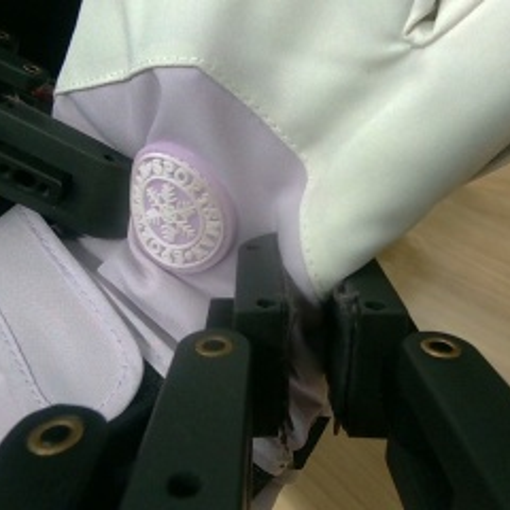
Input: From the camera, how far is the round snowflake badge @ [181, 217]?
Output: About 10.0cm
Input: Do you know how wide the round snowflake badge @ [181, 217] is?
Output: About 2.1cm
